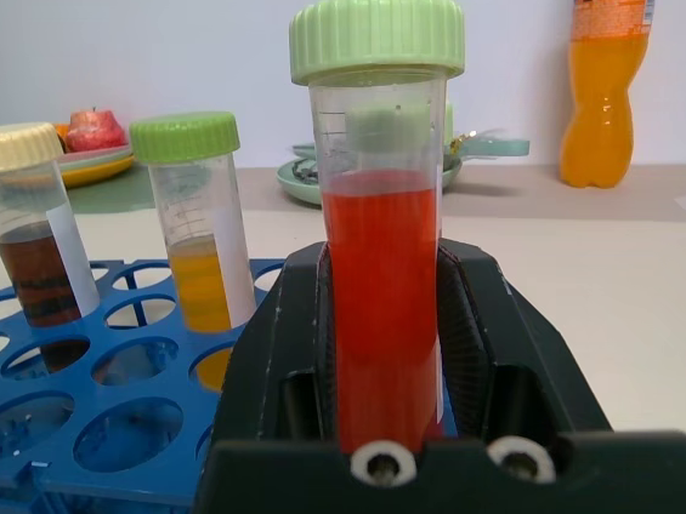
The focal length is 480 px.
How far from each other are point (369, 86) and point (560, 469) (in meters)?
0.063

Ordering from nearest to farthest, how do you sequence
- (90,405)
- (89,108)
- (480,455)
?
(480,455) → (90,405) → (89,108)

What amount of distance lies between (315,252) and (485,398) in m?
0.046

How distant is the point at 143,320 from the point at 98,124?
1.776 ft

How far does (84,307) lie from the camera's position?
0.183 metres

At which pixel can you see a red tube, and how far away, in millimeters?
(379,270), 91 millimeters

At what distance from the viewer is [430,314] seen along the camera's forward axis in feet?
0.323

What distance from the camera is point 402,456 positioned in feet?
0.189

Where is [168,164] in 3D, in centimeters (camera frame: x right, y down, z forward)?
(-5.3, -2.8, 14.4)

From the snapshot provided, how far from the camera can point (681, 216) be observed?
0.371 metres

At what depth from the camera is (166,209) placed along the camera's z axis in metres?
0.153

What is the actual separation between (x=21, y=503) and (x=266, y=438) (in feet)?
0.293

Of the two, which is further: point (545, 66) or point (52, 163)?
point (545, 66)

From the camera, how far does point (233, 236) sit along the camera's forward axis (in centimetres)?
16.1

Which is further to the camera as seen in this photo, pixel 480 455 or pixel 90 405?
pixel 90 405

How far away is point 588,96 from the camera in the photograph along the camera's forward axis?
17.05 inches

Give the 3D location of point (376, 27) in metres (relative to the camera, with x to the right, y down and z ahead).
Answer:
(0.005, -0.036, 0.075)

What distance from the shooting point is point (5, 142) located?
156mm
